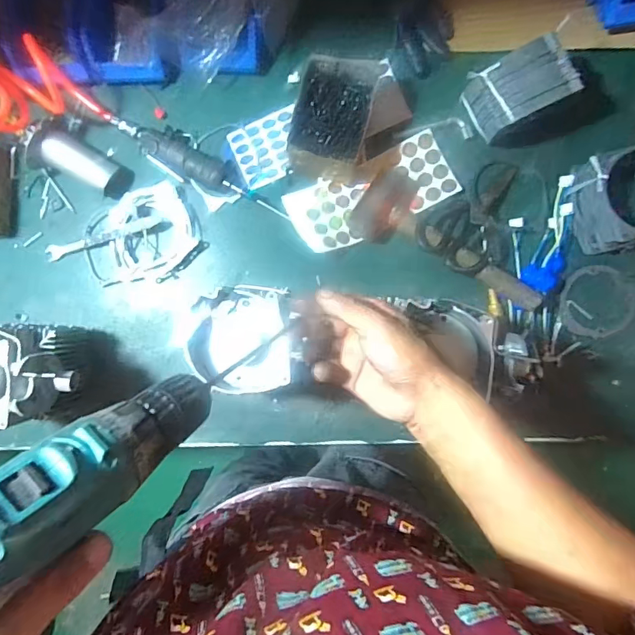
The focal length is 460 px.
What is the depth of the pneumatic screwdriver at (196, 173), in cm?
69.2
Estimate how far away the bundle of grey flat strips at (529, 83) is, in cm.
61.0
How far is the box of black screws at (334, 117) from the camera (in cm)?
64.9
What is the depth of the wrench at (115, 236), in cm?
71.8
